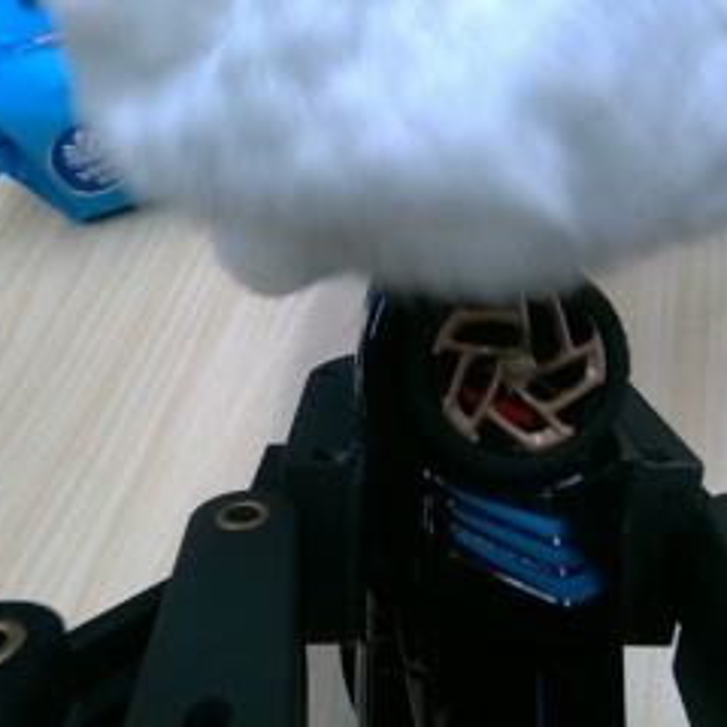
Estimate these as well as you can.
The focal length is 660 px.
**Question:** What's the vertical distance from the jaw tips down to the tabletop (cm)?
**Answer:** approx. 7.5 centimetres

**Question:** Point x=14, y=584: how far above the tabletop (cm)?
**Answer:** approx. 0.0 centimetres

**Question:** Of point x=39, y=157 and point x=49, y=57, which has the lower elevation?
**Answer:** point x=39, y=157

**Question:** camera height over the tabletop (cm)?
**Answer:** approx. 17.7 centimetres

